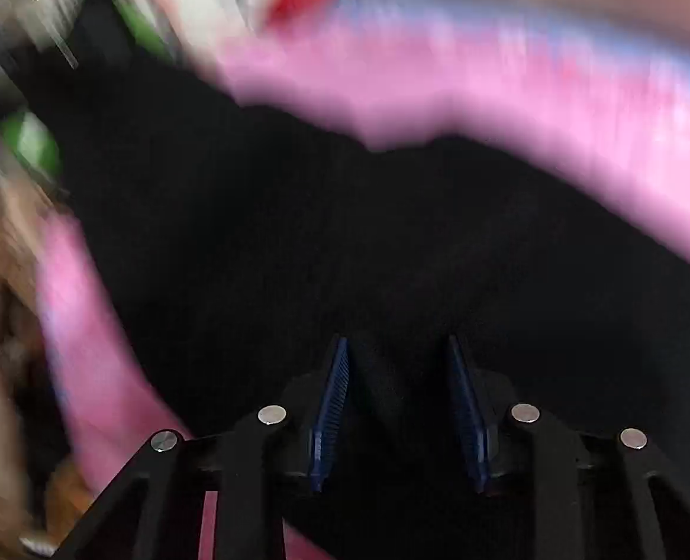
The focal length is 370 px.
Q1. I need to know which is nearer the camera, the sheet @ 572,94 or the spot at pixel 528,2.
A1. I'd say the sheet @ 572,94.

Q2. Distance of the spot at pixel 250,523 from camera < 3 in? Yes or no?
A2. Yes

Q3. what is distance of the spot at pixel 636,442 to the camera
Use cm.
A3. That's 5.5 cm.

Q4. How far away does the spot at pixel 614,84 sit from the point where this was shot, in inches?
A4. 9.7 in from the camera.

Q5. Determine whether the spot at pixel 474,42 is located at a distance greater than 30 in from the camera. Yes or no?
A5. No

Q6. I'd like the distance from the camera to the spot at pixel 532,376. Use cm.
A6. Looks like 12.3 cm.

